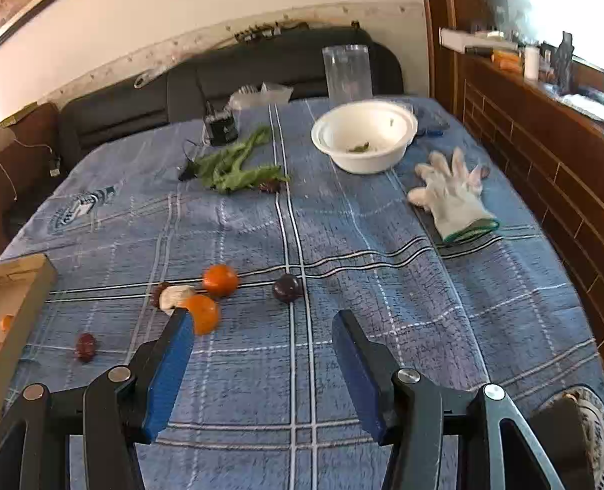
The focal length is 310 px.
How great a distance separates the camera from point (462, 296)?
0.250 metres

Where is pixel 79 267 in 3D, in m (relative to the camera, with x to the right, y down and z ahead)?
(-0.299, 0.034, 0.338)

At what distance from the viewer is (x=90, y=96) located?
123.6 centimetres

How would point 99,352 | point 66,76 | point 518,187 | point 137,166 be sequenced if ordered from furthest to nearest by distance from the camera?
point 66,76
point 518,187
point 137,166
point 99,352

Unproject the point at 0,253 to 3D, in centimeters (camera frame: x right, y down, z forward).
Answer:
(-156.6, 6.7, 102.9)

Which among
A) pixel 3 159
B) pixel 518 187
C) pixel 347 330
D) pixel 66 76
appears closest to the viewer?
pixel 347 330

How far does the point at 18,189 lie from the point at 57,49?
0.905m

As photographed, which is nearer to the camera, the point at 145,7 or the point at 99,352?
the point at 99,352

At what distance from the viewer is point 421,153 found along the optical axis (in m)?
0.423

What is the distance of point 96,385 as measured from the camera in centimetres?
6.1

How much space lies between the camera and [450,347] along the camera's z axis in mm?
209

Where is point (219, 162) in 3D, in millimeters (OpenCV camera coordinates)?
(-129, -131, 462)

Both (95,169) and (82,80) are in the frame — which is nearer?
(95,169)

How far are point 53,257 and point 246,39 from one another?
1266mm

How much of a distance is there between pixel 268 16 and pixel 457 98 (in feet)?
3.093

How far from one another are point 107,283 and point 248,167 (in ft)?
0.885

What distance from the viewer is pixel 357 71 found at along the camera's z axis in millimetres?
444

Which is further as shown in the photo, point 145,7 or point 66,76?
point 66,76

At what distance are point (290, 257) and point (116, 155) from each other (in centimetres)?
56.0

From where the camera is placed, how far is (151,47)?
4.021 feet

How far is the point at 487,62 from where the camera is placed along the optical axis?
61.3 cm

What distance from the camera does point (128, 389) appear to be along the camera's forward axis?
65 millimetres

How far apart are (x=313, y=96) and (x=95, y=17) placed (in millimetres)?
1326
